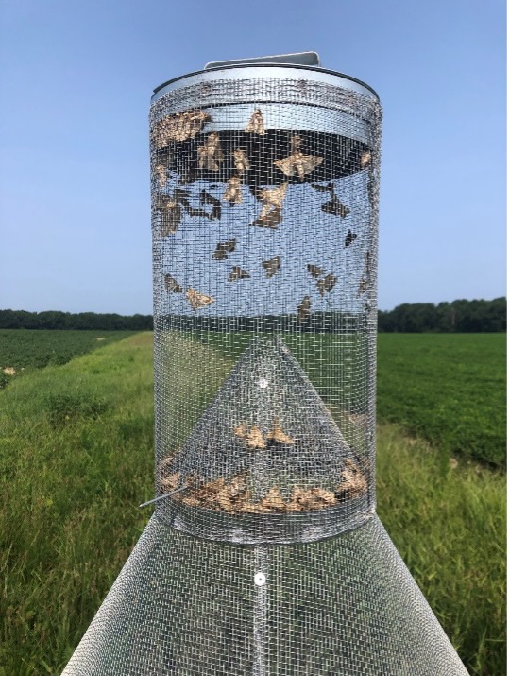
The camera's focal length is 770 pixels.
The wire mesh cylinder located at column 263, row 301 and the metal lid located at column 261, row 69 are 18.0 cm apart.
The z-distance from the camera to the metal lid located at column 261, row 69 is 60.1 cm.
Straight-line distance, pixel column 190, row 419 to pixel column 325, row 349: 13.2 cm.
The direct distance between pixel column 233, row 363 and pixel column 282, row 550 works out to 15.8 cm.
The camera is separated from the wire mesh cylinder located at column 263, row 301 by 61.7 cm.
